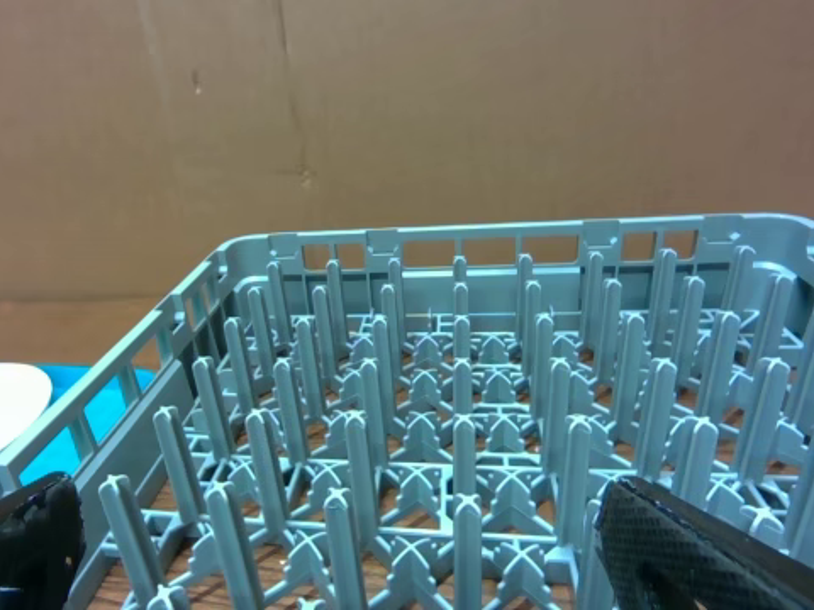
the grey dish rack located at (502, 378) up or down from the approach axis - Down
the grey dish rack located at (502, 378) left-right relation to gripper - Right
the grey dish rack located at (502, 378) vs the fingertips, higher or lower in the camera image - Higher
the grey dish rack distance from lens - 41.6 centimetres
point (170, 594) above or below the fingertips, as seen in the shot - Below
